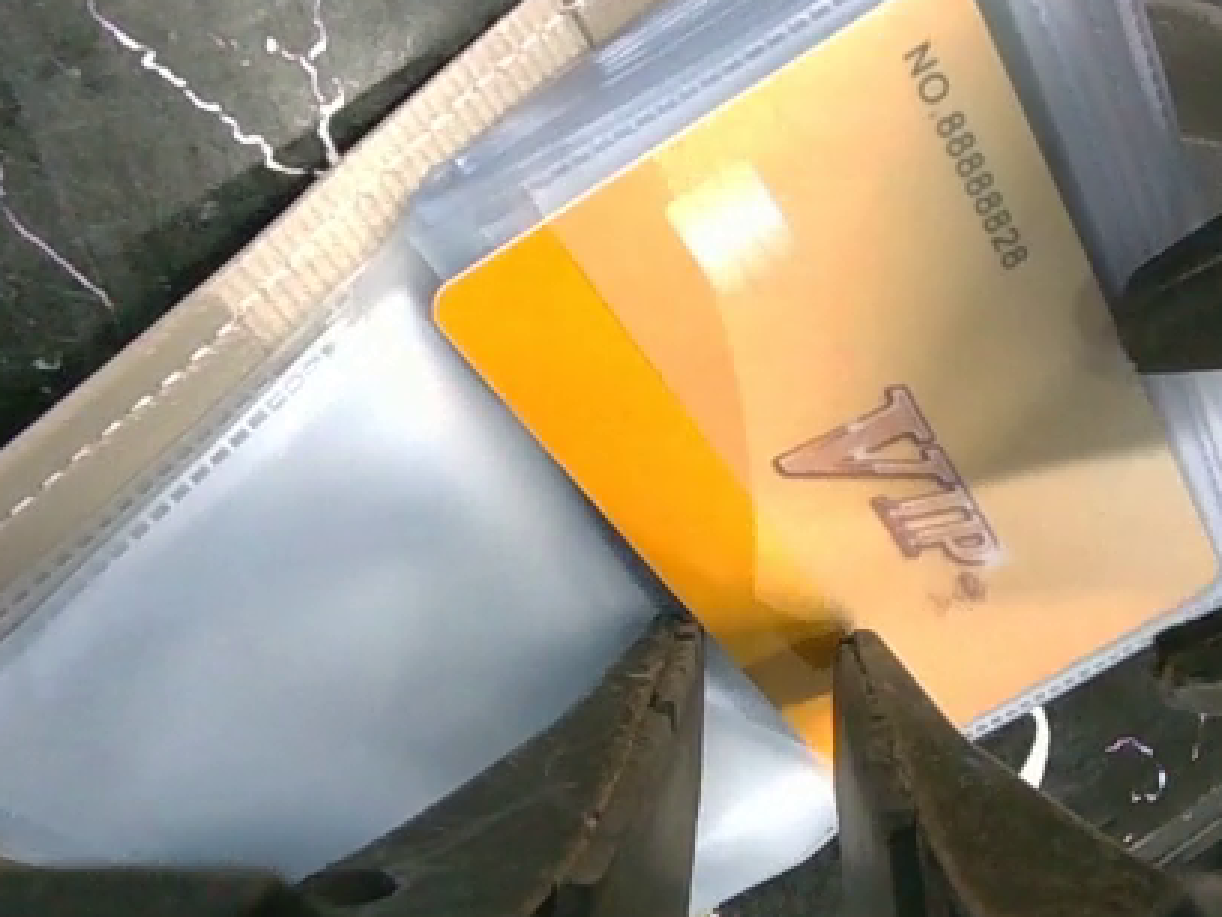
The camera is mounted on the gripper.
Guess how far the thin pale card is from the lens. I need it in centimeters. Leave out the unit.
12.5
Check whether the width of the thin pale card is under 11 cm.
Yes.
